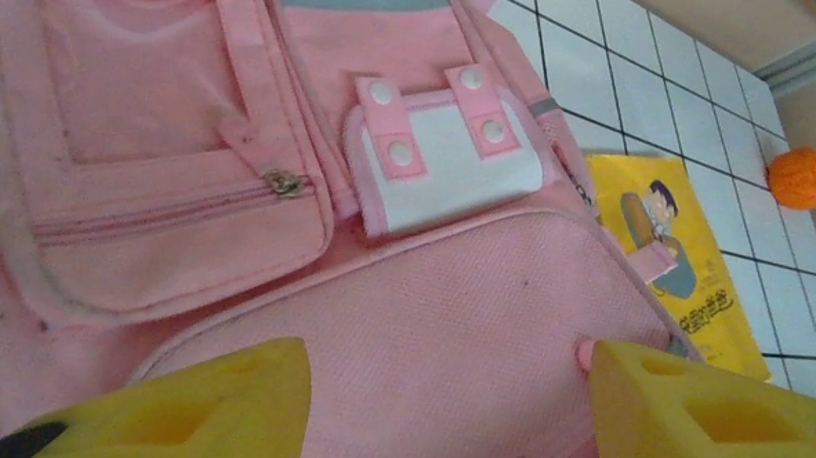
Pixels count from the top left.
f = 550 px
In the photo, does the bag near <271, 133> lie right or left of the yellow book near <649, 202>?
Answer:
Left
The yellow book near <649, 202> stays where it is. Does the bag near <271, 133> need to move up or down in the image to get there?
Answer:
Down
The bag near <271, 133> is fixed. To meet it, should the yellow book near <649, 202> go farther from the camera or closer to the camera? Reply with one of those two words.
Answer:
Closer
